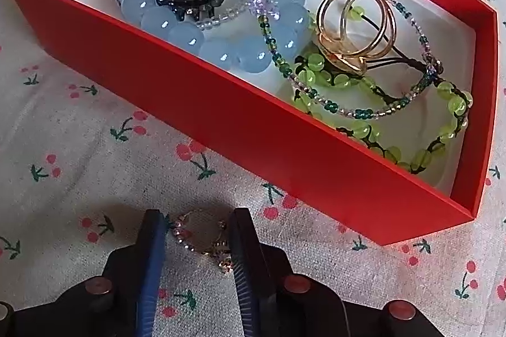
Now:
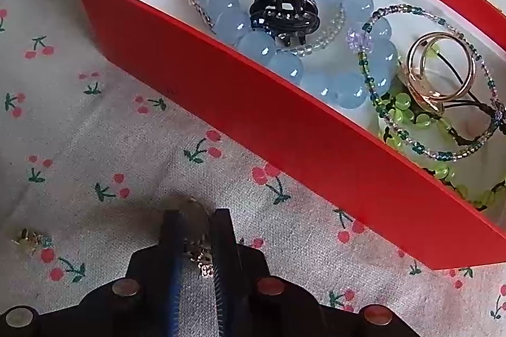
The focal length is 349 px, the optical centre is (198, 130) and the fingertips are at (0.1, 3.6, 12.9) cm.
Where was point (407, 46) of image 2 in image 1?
[317, 6]
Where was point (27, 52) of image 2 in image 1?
out of view
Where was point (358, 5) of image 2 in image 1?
out of view
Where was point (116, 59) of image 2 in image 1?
[53, 52]
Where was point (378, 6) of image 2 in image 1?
out of view
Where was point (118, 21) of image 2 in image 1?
[46, 15]
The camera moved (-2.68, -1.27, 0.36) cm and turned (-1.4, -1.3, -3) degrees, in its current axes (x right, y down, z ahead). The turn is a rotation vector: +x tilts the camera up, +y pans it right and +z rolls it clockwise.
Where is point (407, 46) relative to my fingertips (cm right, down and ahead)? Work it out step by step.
Same point in image 1: (317, 6)
Lens distortion: too large to triangulate
Depth ≈ 11.5 cm
Right of the camera ≈ 8.1 cm
Down from the camera ≈ -3.3 cm
From the fingertips = (right, down, depth) − fingertips = (8.1, -3.3, 11.5) − (0.1, 3.6, 12.9) = (8.0, -6.9, -1.4) cm
Would the fingertips close on that exact spot? no
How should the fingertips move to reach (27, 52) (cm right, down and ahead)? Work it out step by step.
Same point in image 1: out of view, so can't triangulate
Depth ≈ 15.1 cm
Right of the camera ≈ -8.2 cm
Down from the camera ≈ -3.8 cm
From the fingertips = (right, down, depth) − fingertips = (-8.2, -3.8, 15.1) − (0.1, 3.6, 12.9) = (-8.3, -7.4, 2.2) cm
Would the fingertips close on that exact spot? no
